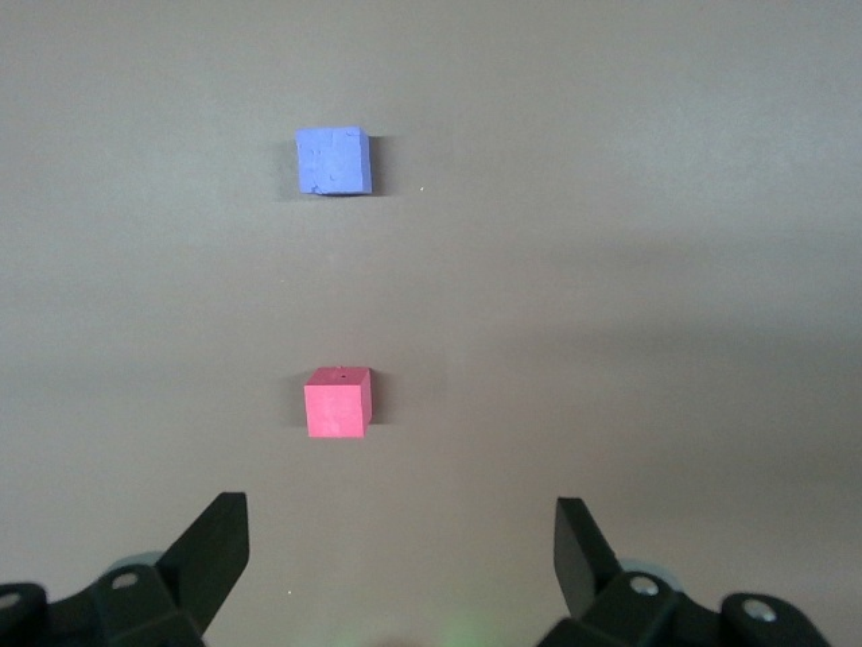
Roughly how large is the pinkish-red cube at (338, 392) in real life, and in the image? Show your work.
Actual size ≈ 7.8 cm
Opposite edges: (338, 367), (338, 437)
Size in the image = 437 − 367 = 70 px
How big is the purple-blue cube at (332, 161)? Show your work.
Actual size ≈ 6.6 cm
Opposite edges: (299, 163), (369, 160)
Size in the image = √((369 − 299)² + (163 − 160)²) = 70 px
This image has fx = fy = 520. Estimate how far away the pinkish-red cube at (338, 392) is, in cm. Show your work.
Depth = focal length × actual size / size in the image = 520 × 7.8 / 70 = 57.9 cm
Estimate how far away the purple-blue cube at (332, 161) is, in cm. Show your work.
Depth = focal length × actual size / size in the image = 520 × 6.6 / 70 = 49.0 cm
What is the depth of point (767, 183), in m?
0.540
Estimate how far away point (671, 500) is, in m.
0.624
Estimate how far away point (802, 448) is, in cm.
60.5
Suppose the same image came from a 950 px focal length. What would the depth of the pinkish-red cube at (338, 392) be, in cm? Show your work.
Depth = focal length × actual size / size in the image = 950 × 7.8 / 70 = 105.9 cm
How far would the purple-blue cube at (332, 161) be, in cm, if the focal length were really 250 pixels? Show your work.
Depth = focal length × actual size / size in the image = 250 × 6.6 / 70 = 23.6 cm
